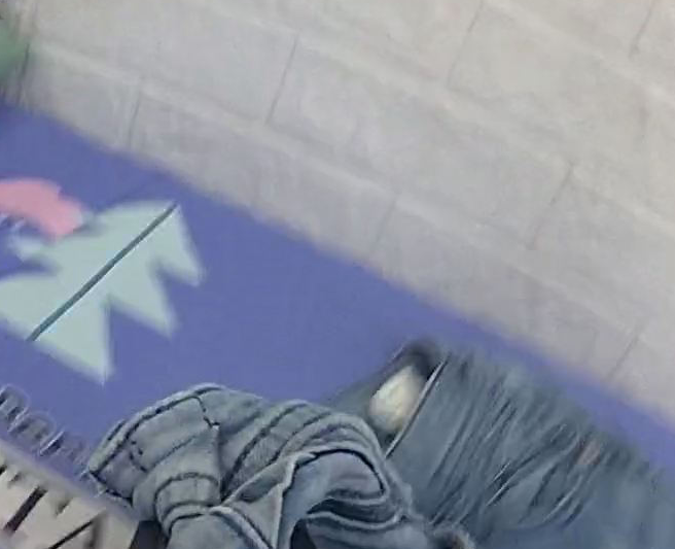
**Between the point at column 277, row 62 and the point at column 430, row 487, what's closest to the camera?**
The point at column 430, row 487.

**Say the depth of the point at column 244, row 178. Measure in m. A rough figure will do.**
0.53 meters.

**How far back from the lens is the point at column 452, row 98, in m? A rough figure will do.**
0.47 meters.

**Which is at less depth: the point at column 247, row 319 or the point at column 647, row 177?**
The point at column 247, row 319.

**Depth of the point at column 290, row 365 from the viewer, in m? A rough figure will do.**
0.37 meters.

